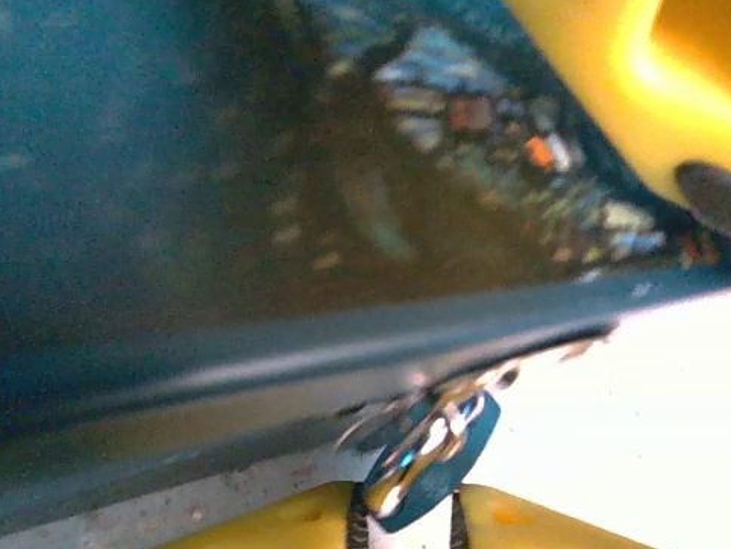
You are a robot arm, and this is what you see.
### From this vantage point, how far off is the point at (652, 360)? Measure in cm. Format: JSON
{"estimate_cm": 17}

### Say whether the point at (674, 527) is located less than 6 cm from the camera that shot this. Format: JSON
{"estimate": false}

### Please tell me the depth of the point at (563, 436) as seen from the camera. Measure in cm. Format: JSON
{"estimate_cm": 14}

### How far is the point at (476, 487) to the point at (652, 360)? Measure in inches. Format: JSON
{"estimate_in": 5}

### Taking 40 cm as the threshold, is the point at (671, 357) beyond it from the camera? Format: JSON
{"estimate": false}

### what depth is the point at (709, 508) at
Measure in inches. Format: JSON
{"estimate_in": 6}

